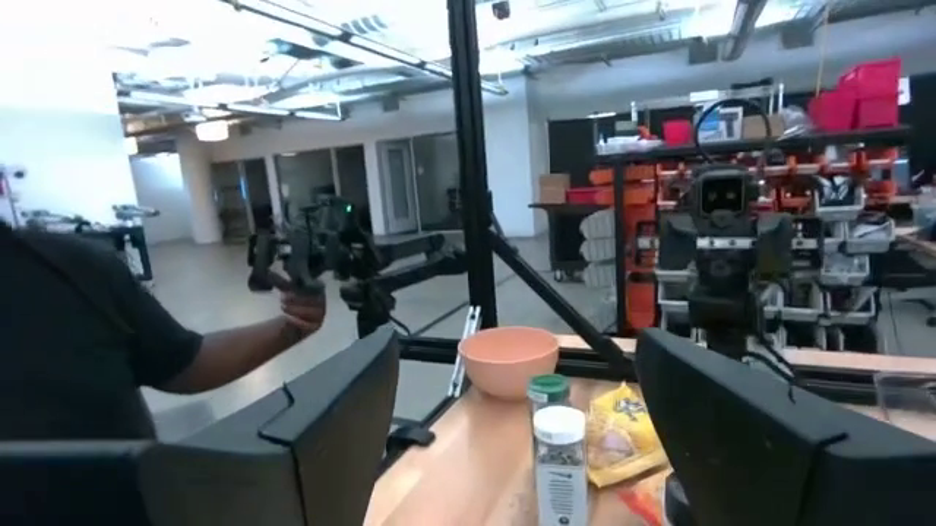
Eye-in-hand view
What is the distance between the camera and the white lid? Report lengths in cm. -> About 41.5 centimeters from the camera.
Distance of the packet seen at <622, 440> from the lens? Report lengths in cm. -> Close to 48.1 centimeters.
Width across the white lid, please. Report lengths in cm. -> roughly 4.4 centimeters
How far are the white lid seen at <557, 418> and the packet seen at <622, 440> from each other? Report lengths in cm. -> The distance is about 11.1 centimeters.
